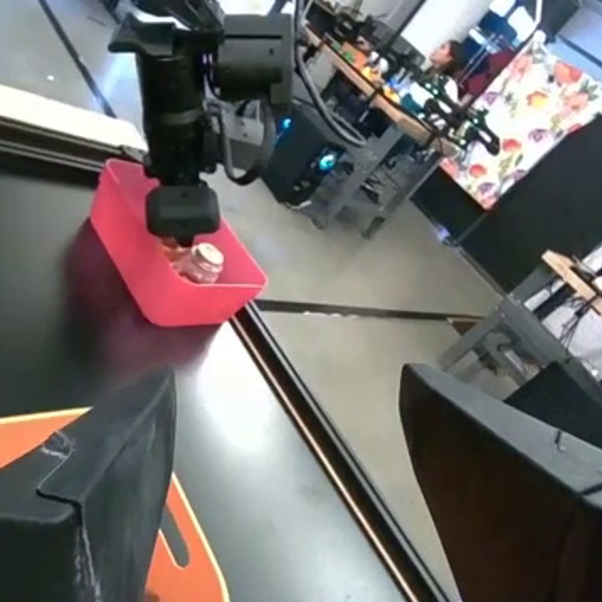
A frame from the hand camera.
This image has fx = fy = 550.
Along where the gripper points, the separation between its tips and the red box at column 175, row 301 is 388 millimetres.
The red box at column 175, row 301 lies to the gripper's left.
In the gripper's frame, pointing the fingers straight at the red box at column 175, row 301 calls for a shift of 85 millimetres left and 130 millimetres down.
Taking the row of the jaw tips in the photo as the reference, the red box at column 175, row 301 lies above it.
